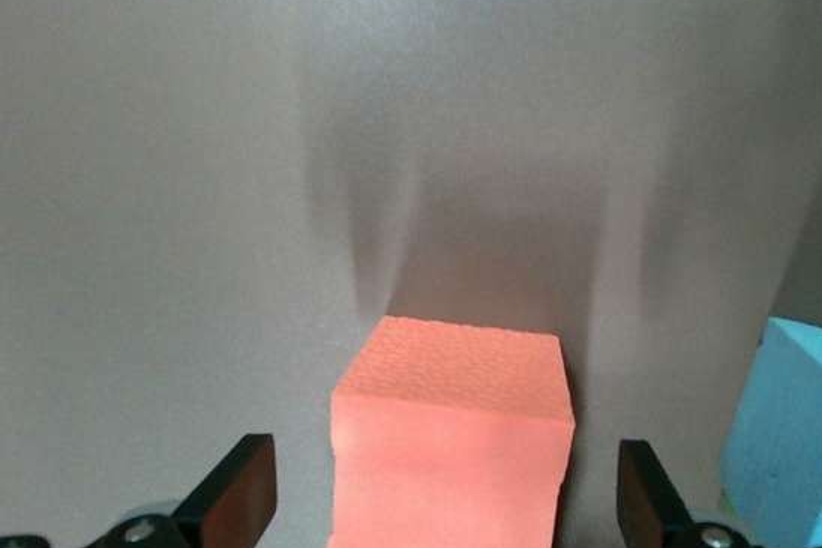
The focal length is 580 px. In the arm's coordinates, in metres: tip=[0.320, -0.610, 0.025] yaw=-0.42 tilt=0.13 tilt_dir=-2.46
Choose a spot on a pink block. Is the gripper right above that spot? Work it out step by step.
Pink block: pixel (452, 416)
Going straight down, the gripper lands at: (448, 469)
Offset right in the image ≈ 0.005 m
Offset up in the image ≈ 0.028 m
Image right, in the arm's axes = (cos(yaw), sin(yaw)) = (cos(-0.42), sin(-0.42)) = (0.913, -0.408)
Image up, in the arm's axes = (-sin(yaw), cos(yaw)) = (0.408, 0.913)
Move = offset right × image right + offset up × image up = 0.005 × (0.913, -0.408) + 0.028 × (0.408, 0.913) = (0.016, 0.024) m
Goal = tip + move = (0.320, -0.610) + (0.016, 0.024) = (0.336, -0.586) m
Length of the move = √(0.016² + 0.024²) = 0.029 m
Lined up (within 0.02 m)? 0.029 ≥ 0.02, so no
